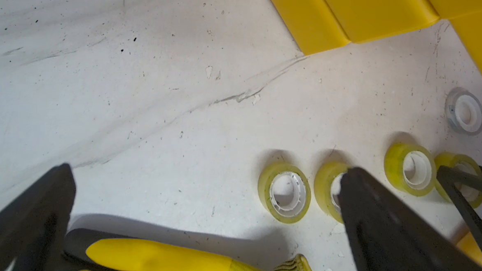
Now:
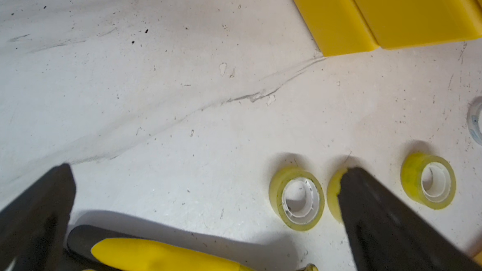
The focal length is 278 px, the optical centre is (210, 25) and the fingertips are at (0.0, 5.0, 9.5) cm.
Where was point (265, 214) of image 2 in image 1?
[255, 210]
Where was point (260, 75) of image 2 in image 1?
[245, 76]
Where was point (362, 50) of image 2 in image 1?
[336, 46]
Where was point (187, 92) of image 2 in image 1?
[175, 95]
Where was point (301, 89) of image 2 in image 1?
[284, 88]
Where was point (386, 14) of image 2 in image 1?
[352, 10]
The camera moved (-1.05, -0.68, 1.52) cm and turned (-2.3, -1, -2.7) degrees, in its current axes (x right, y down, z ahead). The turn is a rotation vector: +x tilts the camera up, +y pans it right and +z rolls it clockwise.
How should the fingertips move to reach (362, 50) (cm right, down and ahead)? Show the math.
Same point in image 1: (336, 46)
Lens distortion: small
Corrected for the turn = (336, 46) rotated by (2.3, 1, 2.7) degrees = (341, 41)
Parallax in x = 341 − 362 = -21 px
Pixels from centre = 341 − 210 = 131 px
Depth = (focal length × move right − pixels from centre × move ahead) / parallax = (278 × (-1.05) − 131 × 1.52) / (-21) = (-291.9 − 199.12) / (-21) = -491.02 / (-21) = 23.4 cm
Right of the camera = (x − centre x) × depth / focal length = (362 − 210) × 23.4 / 278 = 12.8 cm
Down from the camera = (y − centre y) × depth / focal length = (50 − 25) × 23.4 / 278 = 2.1 cm
From the fingertips = (right, down, depth) − fingertips = (12.8, 2.1, 23.4) − (0.0, 5.0, 9.5) = (12.8, -2.9, 13.9) cm
Between the fingers? no
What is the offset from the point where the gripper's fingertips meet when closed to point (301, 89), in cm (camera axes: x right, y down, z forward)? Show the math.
Same point in image 1: (284, 88)
Lens distortion: small
Corrected for the turn = (284, 88) rotated by (2.3, 1, 2.7) degrees = (286, 80)
Parallax in x = 286 − 301 = -15 px
Pixels from centre = 286 − 210 = 76 px
Depth = (focal length × move right − pixels from centre × move ahead) / parallax = (278 × (-1.05) − 76 × 1.52) / (-15) = (-291.9 − 115.52) / (-15) = -407.42 / (-15) = 27.2 cm
Right of the camera ≈ 8.9 cm
Down from the camera ≈ 5.9 cm
From the fingertips = (right, down, depth) − fingertips = (8.9, 5.9, 27.2) − (0.0, 5.0, 9.5) = (8.9, 0.9, 17.7) cm
Between the fingers? no
